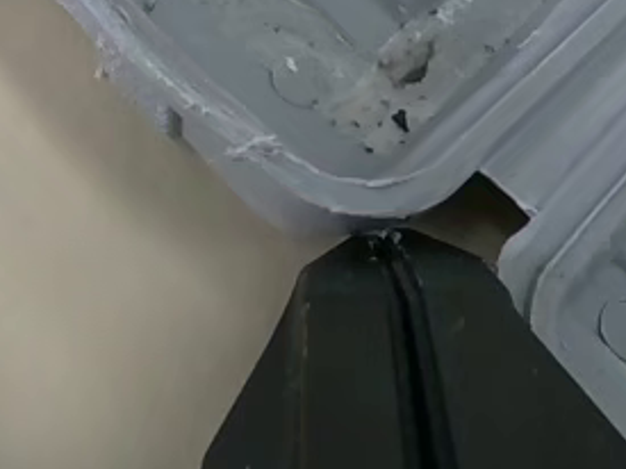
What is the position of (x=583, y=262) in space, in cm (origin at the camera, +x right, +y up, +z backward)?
(2.9, -0.3, -9.6)

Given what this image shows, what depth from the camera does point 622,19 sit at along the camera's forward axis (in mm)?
105

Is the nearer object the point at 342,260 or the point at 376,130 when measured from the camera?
the point at 342,260

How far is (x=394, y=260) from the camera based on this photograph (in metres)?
0.082

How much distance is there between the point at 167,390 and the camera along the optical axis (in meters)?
0.096

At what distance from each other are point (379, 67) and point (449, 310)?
0.138 ft

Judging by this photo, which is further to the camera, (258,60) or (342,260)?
(258,60)

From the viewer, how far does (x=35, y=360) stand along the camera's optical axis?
9.7 centimetres

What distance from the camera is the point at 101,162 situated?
0.103 meters

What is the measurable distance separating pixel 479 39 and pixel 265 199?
0.133ft

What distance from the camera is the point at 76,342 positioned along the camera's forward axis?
0.098 m

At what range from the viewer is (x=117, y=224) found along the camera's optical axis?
0.102 metres

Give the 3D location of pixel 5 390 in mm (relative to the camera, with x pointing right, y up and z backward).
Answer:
(-33, -16, -95)

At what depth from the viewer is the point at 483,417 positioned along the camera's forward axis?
0.213 ft

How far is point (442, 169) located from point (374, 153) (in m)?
0.012

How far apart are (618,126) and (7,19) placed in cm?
7.3

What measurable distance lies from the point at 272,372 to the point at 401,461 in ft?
0.050

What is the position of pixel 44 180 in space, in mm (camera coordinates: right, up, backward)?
(-31, 6, -103)

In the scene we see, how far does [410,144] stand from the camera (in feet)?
0.324
